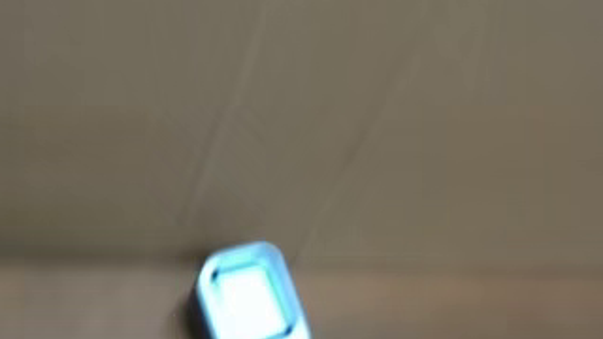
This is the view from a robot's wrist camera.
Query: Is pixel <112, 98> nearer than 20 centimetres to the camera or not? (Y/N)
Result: N
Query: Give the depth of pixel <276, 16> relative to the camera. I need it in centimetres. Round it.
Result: 48 centimetres
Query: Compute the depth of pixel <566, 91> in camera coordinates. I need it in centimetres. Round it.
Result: 62 centimetres
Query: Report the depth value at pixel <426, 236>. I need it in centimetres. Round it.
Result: 74 centimetres
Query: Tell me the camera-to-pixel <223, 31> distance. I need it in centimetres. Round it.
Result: 48 centimetres
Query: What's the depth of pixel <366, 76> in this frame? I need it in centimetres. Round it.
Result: 54 centimetres
